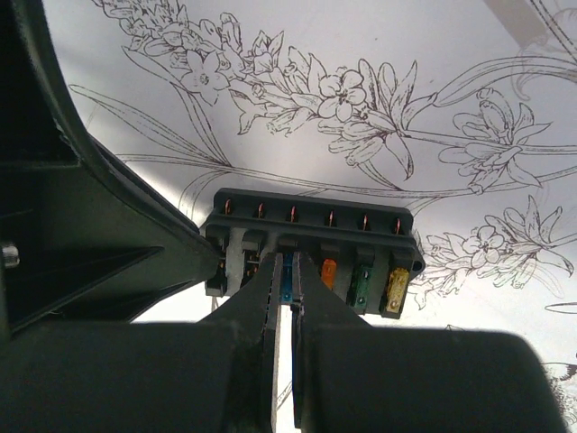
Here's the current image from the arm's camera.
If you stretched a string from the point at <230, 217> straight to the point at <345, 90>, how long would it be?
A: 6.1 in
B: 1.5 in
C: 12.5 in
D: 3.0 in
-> D
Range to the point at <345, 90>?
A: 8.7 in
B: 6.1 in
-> B
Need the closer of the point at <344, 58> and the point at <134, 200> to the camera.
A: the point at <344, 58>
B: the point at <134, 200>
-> B
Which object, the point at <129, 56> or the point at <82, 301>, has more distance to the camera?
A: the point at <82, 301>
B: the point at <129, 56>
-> B
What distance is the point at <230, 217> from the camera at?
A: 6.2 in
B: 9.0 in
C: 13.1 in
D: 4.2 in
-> A
